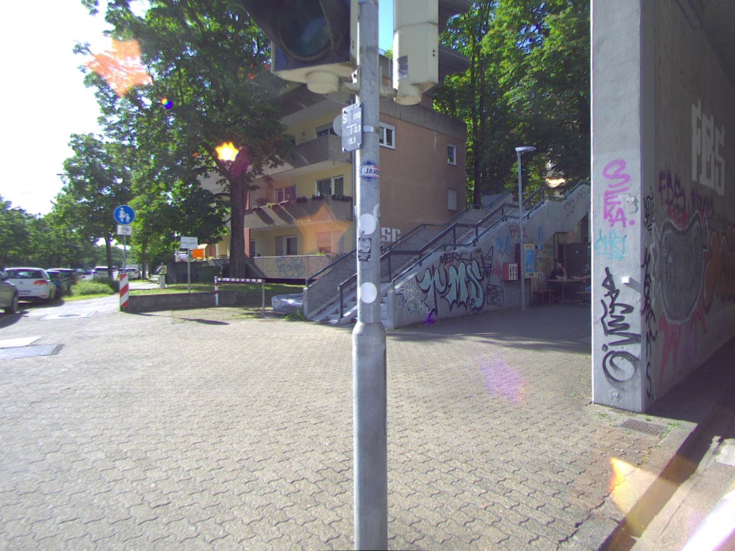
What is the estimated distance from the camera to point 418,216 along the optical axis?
25.7 meters

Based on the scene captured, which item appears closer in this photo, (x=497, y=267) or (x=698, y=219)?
(x=698, y=219)

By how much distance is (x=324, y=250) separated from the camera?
82.4 ft

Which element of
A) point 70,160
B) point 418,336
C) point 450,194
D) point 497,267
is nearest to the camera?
point 418,336

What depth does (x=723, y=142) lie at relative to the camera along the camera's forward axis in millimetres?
7794

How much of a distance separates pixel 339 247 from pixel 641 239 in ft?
63.5

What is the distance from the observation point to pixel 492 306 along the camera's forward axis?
12.7 m

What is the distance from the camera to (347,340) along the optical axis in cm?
843

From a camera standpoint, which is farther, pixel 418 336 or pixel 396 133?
pixel 418 336

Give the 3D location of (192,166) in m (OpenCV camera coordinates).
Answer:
(-8.95, -5.36, 23.35)

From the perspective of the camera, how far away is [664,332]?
16.5 ft

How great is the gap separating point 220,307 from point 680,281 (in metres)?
13.2

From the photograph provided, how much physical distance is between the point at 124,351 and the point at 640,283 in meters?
7.67

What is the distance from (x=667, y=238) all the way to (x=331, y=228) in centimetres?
1956

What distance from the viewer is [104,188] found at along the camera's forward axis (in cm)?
3174

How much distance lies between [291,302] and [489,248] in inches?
224

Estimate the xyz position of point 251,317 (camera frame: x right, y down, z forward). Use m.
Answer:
(-3.22, 1.13, 12.73)

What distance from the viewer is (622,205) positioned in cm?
467

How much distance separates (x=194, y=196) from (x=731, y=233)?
19367mm

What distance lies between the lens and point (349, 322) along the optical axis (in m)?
11.1

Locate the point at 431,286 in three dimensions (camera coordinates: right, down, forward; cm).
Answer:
(151, 25, 1074)

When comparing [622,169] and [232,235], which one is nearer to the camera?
[622,169]

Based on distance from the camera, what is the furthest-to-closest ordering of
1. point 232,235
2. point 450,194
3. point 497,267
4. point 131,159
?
point 450,194 > point 232,235 > point 131,159 > point 497,267
